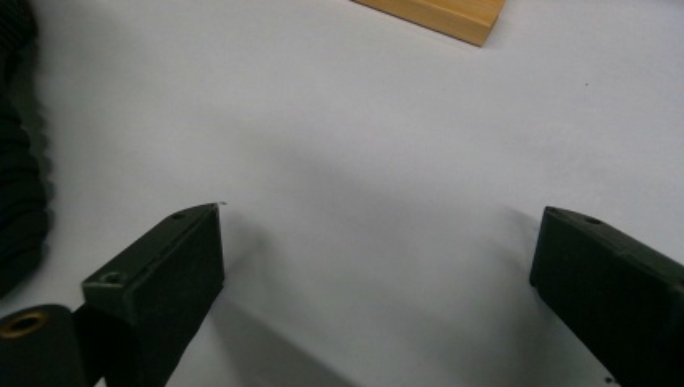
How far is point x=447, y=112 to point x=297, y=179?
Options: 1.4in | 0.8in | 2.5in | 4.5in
2.5in

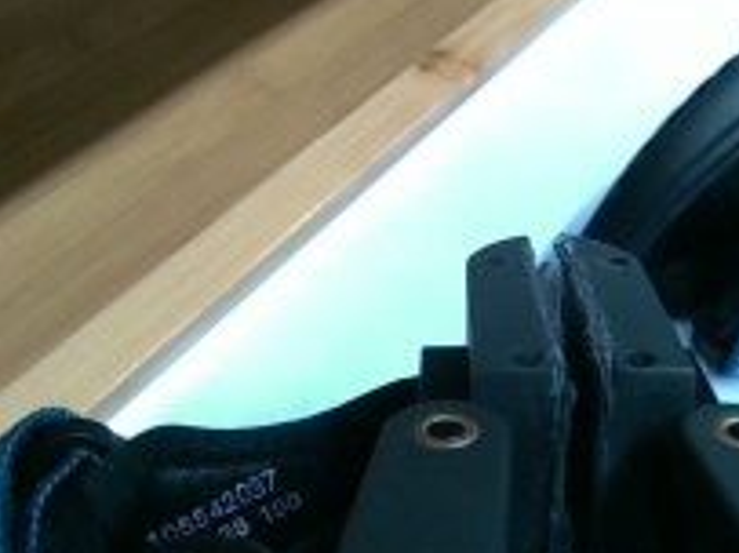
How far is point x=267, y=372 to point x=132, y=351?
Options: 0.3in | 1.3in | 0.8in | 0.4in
1.3in

